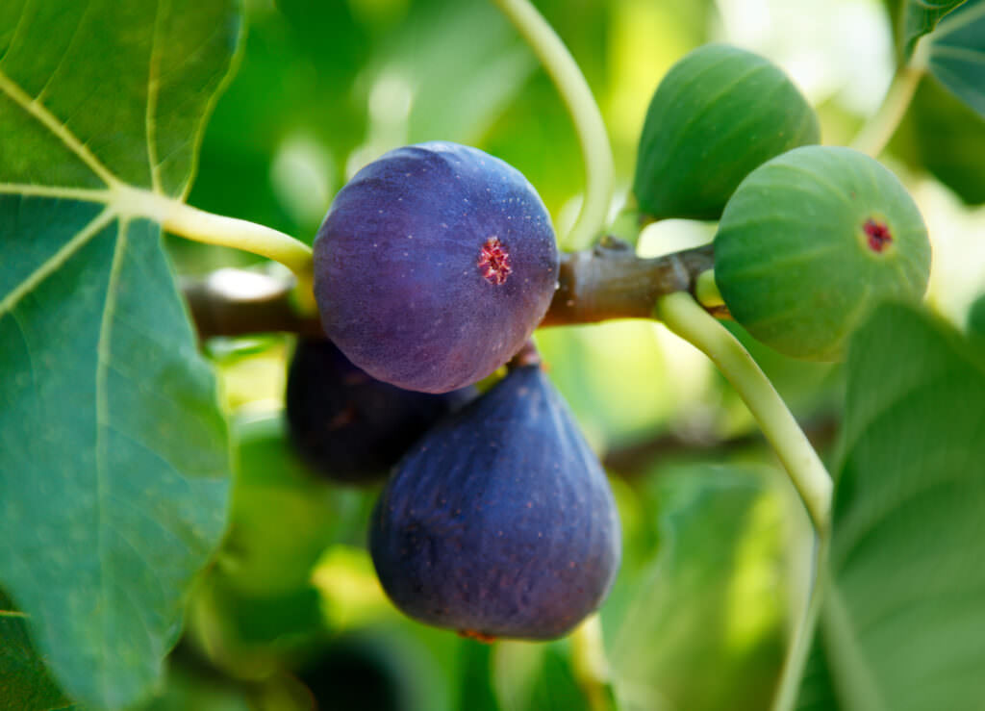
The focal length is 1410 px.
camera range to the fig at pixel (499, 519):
26.8 cm
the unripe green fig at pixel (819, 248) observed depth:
24.6 cm
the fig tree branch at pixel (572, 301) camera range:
28.1 cm
